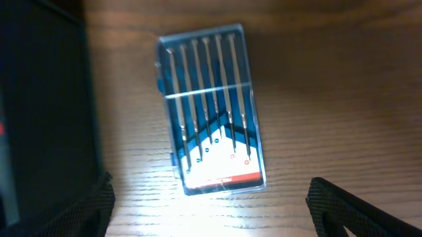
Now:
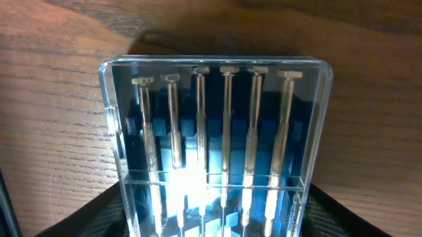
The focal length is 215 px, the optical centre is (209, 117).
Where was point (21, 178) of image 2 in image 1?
[109, 129]
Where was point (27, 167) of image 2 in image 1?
[113, 120]
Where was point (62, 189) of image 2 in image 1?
[132, 131]
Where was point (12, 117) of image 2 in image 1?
[108, 90]
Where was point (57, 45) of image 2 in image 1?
[134, 48]
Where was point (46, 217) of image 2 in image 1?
[121, 157]
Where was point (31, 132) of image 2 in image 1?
[118, 97]
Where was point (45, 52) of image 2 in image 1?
[128, 52]
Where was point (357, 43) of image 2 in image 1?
[262, 19]
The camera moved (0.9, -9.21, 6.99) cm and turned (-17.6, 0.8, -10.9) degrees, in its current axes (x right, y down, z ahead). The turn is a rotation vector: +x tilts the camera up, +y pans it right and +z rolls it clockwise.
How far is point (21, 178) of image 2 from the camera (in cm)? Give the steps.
In image 1: (109, 129)
Lens distortion: small
Corrected for the turn = (109, 129) rotated by (17.6, -0.8, 10.9) degrees = (107, 41)
Shift in y = 41 − 178 = -137 px
Pixels from centre = 41 − 117 = -76 px
Depth = (focal length × move down − pixels from centre × move ahead) ÷ shift = (215 × (-9.21) − (-76) × 6.99) ÷ (-137) = (-1980.15 − (-531.24)) ÷ (-137) = -1448.91 ÷ (-137) = 10.6 cm
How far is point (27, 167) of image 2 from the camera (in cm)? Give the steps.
In image 1: (113, 120)
Lens distortion: small
Corrected for the turn = (113, 120) rotated by (17.6, -0.8, 10.9) degrees = (111, 32)
Shift in y = 32 − 167 = -135 px
Pixels from centre = 32 − 117 = -85 px
Depth = (focal length × move down − pixels from centre × move ahead) ÷ shift = (215 × (-9.21) − (-85) × 6.99) ÷ (-135) = (-1980.15 − (-594.15)) ÷ (-135) = -1386 ÷ (-135) = 10.3 cm
